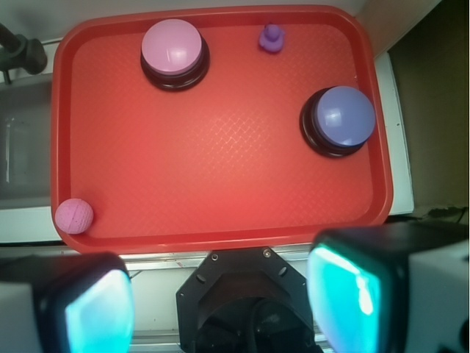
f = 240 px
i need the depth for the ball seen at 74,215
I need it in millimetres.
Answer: 282 millimetres
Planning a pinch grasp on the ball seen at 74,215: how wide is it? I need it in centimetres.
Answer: 4.5 centimetres
